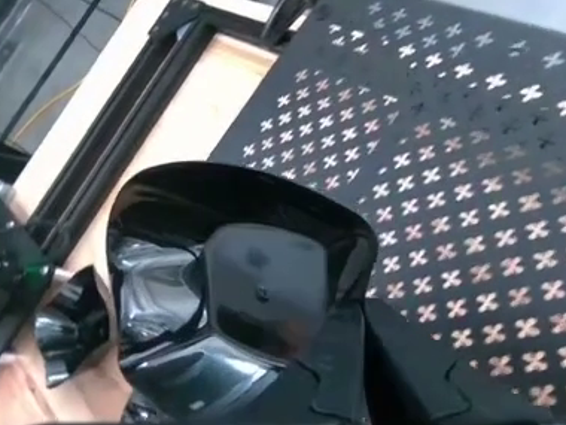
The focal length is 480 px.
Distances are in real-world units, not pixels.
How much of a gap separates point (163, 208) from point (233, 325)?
0.132ft

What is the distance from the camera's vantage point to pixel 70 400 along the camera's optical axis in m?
0.46

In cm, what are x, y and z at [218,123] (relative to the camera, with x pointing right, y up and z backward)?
(-6.3, 8.8, -48.7)

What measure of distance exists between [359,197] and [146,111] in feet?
1.26

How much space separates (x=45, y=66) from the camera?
8.735ft

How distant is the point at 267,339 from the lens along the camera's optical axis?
0.14 metres

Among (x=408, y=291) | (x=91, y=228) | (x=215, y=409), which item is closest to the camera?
(x=215, y=409)

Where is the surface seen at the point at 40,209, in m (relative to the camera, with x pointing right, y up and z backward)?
(-0.272, 0.003, -0.565)

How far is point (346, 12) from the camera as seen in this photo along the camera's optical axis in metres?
0.25

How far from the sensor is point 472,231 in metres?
0.18

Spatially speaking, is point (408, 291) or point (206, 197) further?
point (408, 291)

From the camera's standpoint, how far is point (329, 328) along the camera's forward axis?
0.09 meters

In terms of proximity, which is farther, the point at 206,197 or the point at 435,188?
the point at 435,188

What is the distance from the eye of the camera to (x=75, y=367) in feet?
1.48

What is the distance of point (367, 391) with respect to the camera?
8.8 cm

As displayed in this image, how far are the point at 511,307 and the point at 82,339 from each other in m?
0.41

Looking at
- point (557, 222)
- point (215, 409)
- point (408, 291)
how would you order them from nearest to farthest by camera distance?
point (215, 409) → point (557, 222) → point (408, 291)

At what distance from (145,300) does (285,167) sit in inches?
4.53

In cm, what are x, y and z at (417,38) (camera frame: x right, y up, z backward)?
(6.4, 8.2, -22.5)

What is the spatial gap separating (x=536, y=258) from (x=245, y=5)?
43.5 centimetres

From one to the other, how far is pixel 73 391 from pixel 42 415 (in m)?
0.04

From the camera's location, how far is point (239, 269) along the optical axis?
0.457 ft

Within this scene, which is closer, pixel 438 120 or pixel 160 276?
pixel 160 276
